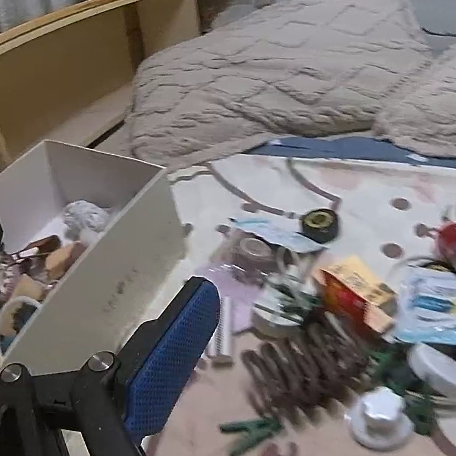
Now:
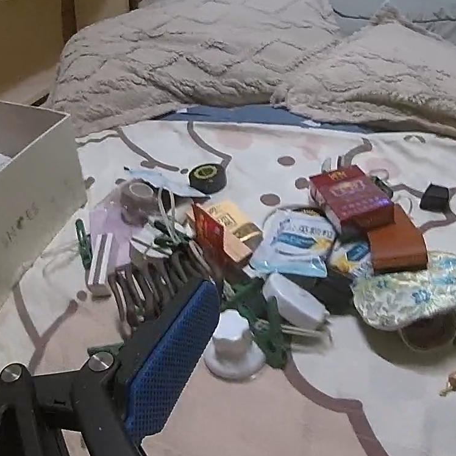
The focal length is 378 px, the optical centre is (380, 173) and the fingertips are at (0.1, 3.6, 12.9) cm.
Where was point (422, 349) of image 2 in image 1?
out of view
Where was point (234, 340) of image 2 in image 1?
[390, 419]
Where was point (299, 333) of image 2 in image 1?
[448, 402]
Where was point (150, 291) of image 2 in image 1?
[289, 367]
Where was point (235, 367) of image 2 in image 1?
[385, 439]
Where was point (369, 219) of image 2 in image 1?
out of view
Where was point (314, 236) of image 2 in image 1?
[451, 298]
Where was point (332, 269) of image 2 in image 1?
out of view
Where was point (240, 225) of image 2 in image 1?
[371, 286]
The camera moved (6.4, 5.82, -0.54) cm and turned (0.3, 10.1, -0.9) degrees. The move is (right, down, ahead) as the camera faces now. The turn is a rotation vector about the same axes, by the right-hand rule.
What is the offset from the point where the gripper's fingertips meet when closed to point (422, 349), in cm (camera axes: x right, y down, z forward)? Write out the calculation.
In image 1: out of view, so can't triangulate
Depth ~ 24.9 cm
Right of the camera ~ 3.0 cm
Down from the camera ~ 12.6 cm
From the fingertips = (right, down, depth) - fingertips = (3.0, 12.6, 24.9) - (0.1, 3.6, 12.9) = (2.9, 9.0, 12.0) cm
Between the fingers? no
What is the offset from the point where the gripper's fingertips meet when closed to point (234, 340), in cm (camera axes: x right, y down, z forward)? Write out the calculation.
In image 1: (390, 419)
Lens distortion: too large to triangulate
Depth ~ 22.3 cm
Right of the camera ~ -9.9 cm
Down from the camera ~ 11.3 cm
From the fingertips = (right, down, depth) - fingertips = (-9.9, 11.3, 22.3) - (0.1, 3.6, 12.9) = (-10.0, 7.7, 9.4) cm
Between the fingers? no
